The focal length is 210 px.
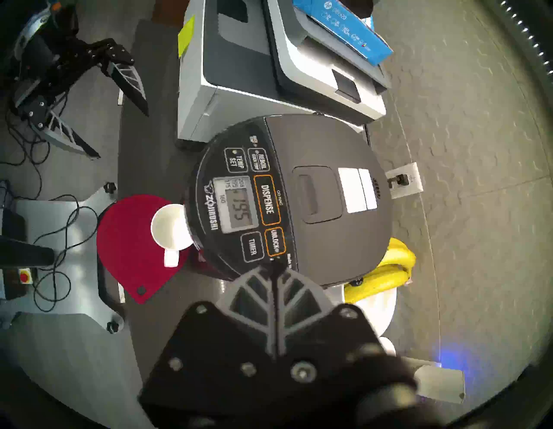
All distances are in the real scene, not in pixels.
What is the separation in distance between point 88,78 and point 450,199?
1.913 m

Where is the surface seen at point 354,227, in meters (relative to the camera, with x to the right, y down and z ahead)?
(0.091, 0.020, 0.235)

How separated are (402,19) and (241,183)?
2.268ft

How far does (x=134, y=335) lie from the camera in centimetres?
35.4

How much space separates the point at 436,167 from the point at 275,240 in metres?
0.480

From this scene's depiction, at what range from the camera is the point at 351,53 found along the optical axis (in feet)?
1.113

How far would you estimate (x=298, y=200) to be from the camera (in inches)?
7.75

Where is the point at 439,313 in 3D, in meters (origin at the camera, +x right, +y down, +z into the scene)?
(0.403, 0.252, 0.439)

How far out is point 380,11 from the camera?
1.644 ft

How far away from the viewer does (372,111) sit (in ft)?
1.351

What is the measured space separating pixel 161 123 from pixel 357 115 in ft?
1.443

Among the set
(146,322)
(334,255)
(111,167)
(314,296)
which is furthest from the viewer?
(111,167)

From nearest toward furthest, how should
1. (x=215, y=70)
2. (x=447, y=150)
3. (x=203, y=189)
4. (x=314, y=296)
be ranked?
(x=314, y=296)
(x=203, y=189)
(x=215, y=70)
(x=447, y=150)

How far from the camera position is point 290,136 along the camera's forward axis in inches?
8.36

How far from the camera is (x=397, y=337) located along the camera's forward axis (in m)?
0.526

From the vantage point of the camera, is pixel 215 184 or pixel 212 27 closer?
pixel 215 184

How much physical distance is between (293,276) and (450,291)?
21.29 inches

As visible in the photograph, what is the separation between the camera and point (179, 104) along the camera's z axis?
430 millimetres

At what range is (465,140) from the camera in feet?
1.270

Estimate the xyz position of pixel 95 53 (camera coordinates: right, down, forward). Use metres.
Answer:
(-0.205, -0.180, 0.182)

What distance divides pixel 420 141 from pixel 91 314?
4.866 ft
